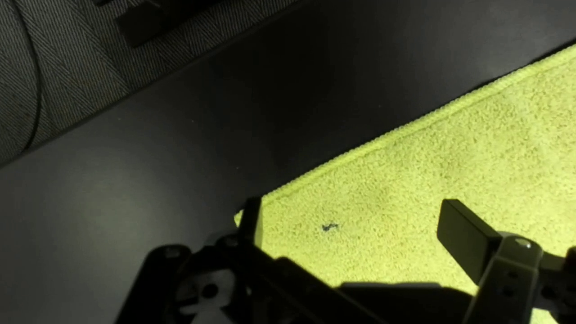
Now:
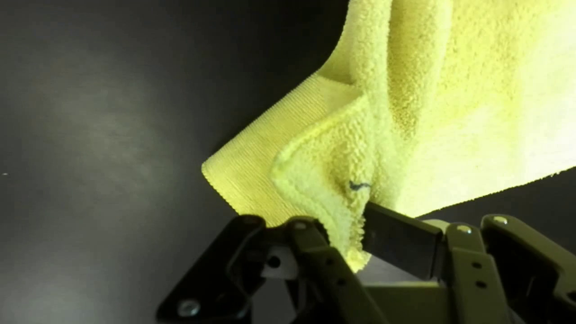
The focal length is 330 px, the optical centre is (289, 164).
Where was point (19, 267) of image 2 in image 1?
out of view
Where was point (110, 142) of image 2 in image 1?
out of view
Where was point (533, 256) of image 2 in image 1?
on the gripper
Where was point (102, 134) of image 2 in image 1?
out of view
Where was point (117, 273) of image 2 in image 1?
out of view
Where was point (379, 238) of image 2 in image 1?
on the gripper
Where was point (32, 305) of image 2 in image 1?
out of view
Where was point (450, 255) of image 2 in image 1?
on the gripper
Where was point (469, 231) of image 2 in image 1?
on the gripper
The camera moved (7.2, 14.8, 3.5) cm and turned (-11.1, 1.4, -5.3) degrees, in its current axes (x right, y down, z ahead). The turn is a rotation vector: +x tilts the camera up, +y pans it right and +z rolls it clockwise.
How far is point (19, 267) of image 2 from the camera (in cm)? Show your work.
Same point in image 1: out of view, so can't triangulate
Estimated depth ≈ 27.7 cm
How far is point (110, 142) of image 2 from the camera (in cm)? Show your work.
Same point in image 1: out of view, so can't triangulate
Estimated depth ≈ 22.9 cm
